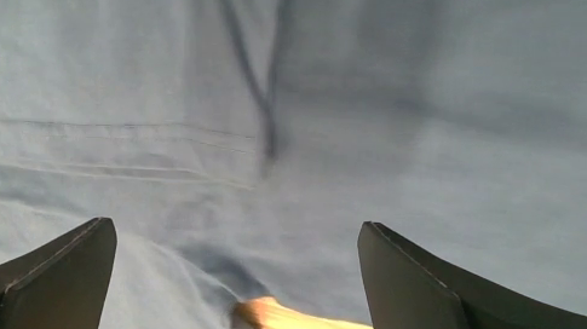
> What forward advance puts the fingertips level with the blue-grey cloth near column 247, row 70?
6.5cm
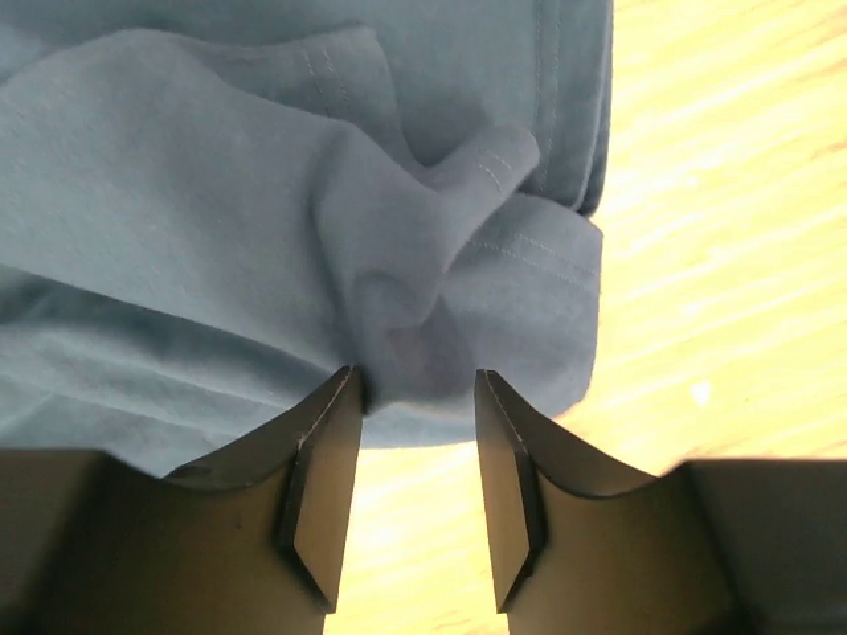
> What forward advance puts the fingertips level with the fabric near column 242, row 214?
2.6cm
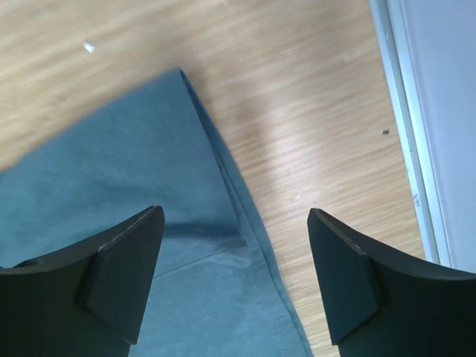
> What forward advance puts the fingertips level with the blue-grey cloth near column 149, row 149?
6.9cm
